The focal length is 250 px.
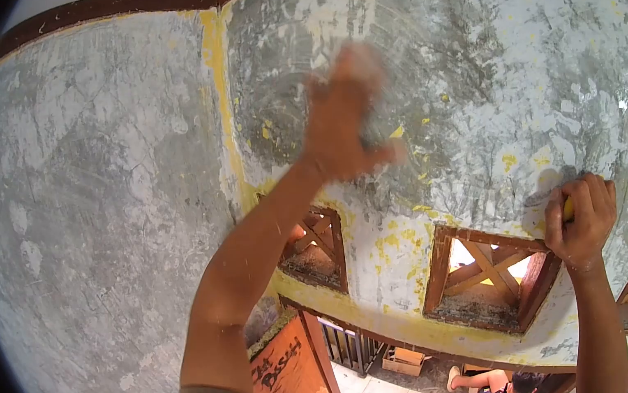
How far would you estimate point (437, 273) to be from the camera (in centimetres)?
34.5

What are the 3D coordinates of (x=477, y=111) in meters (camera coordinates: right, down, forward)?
(0.176, -0.094, 0.224)

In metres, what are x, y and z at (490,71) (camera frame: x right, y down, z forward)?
(0.183, -0.135, 0.196)

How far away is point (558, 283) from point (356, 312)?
0.399 metres

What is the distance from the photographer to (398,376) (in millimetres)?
2051

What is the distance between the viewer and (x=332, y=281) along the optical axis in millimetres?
512

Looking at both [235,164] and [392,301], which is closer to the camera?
[392,301]

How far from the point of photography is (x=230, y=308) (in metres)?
0.267

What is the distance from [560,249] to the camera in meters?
0.166

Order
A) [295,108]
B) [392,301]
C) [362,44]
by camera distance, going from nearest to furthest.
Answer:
1. [362,44]
2. [295,108]
3. [392,301]

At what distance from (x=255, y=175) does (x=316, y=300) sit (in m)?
0.320

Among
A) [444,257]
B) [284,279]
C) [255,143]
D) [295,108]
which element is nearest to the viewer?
[444,257]

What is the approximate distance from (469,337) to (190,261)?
0.559 meters

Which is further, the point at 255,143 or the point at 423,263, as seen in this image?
the point at 255,143

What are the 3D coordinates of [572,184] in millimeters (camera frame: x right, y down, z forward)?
(248, -10, 147)

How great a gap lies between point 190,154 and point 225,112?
0.114m

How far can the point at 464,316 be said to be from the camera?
350 mm

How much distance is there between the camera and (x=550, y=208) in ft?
0.583

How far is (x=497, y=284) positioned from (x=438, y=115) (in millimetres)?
297

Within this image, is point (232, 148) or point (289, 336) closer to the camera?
point (232, 148)

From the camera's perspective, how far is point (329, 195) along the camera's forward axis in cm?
40.7

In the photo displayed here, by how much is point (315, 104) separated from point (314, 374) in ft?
2.932

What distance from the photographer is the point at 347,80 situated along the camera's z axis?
1.001 ft
